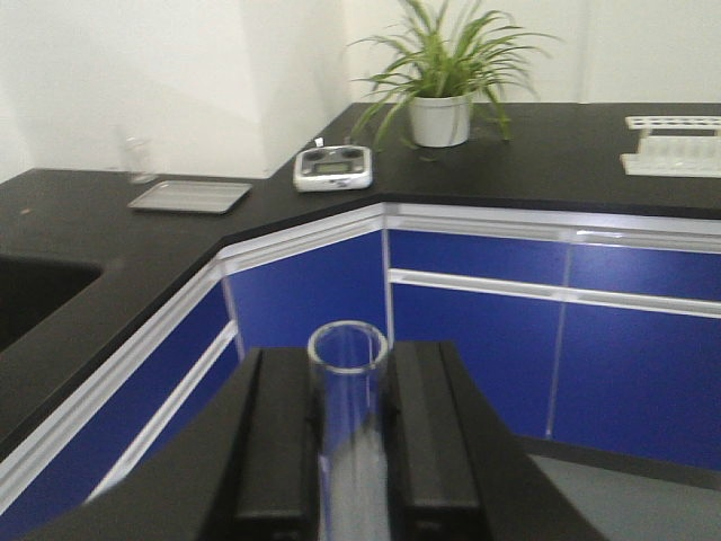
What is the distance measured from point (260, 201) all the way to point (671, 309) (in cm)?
86.6

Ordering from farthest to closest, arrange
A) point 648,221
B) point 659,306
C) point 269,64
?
point 269,64 > point 659,306 > point 648,221

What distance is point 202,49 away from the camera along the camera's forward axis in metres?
1.176

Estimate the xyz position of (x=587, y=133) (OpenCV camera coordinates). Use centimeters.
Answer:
(59.3, -28.6, 139.1)

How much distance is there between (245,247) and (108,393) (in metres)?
0.377

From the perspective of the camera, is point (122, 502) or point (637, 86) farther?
point (637, 86)

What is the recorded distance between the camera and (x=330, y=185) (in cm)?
117.6

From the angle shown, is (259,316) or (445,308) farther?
(445,308)

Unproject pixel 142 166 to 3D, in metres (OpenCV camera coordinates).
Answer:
(-0.491, -0.194, 1.321)

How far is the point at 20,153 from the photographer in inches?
57.26

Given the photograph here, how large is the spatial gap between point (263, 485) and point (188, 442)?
1.3 cm

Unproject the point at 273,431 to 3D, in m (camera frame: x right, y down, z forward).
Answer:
(-0.012, 0.030, 0.090)

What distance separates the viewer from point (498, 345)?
130.2 cm

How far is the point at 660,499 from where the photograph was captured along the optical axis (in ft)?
4.413

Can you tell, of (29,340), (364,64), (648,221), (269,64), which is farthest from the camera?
(364,64)

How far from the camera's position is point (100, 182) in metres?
1.349

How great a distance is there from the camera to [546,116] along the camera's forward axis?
154.4cm

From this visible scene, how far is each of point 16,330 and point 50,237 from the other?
0.720ft

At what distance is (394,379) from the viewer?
105mm

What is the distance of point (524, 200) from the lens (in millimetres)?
1088

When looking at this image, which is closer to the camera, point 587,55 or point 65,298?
point 65,298

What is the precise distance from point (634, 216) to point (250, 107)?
80.6 cm

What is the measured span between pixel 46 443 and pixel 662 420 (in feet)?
4.031
